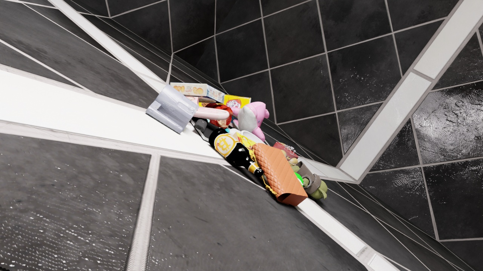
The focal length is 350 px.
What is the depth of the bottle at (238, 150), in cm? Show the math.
Opposite edges: (213, 131), (260, 176)
True size ≈ 17.7 cm
Size in the image = √((260 − 213)² + (176 − 131)²) = 65 px
Depth = focal length × true size ÷ size in the image = 350 × 17.7 ÷ 65 = 95.3 cm
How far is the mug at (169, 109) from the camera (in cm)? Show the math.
Opposite edges: (156, 98), (189, 121)
True size ≈ 10.8 cm
Size in the image = √((189 − 156)² + (121 − 98)²) = 40 px
Depth = focal length × true size ÷ size in the image = 350 × 10.8 ÷ 40 = 94.5 cm
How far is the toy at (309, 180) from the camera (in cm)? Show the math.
Opposite edges: (300, 161), (322, 198)
True size ≈ 14.6 cm
Size in the image = √((322 − 300)² + (198 − 161)²) = 43 px
Depth = focal length × true size ÷ size in the image = 350 × 14.6 ÷ 43 = 118.8 cm
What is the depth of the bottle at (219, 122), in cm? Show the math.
Opposite edges: (205, 107), (229, 107)
True size ≈ 8.7 cm
Size in the image = 229 − 205 = 24 px
Depth = focal length × true size ÷ size in the image = 350 × 8.7 ÷ 24 = 126.9 cm
